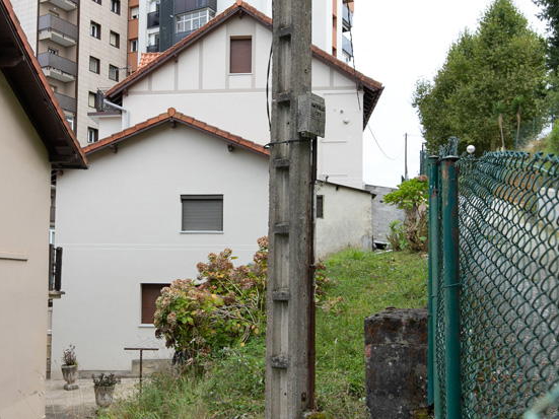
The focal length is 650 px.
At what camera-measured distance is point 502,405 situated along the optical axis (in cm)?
228

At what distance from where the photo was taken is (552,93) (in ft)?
101

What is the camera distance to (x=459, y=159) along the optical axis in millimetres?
3098

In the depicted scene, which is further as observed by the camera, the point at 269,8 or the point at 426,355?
the point at 269,8

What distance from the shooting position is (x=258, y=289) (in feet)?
33.8

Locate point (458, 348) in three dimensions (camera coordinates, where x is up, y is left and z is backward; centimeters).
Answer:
(-57, -73, -266)

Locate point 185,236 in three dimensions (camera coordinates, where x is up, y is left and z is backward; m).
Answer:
(-0.78, 2.67, -18.37)

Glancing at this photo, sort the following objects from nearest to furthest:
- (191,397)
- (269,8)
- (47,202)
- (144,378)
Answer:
1. (191,397)
2. (144,378)
3. (47,202)
4. (269,8)

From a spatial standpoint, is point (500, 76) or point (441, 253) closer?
point (441, 253)

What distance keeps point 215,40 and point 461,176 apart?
20.6m

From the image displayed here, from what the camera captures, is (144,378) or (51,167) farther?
(51,167)

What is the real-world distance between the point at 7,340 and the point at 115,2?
39612 mm

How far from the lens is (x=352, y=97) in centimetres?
2213

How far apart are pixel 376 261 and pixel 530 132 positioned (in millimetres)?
19471

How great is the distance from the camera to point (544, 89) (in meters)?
32.6

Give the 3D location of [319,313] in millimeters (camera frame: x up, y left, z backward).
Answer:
(-1521, -576, -9454)

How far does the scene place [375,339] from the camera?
4.75m

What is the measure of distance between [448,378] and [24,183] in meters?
10.1

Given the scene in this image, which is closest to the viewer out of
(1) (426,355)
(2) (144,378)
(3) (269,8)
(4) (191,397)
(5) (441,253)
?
(5) (441,253)

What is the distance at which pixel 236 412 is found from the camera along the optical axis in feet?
20.0

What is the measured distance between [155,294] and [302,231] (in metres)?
13.7

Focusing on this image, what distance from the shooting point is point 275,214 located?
17.8ft

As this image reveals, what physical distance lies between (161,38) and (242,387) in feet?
127
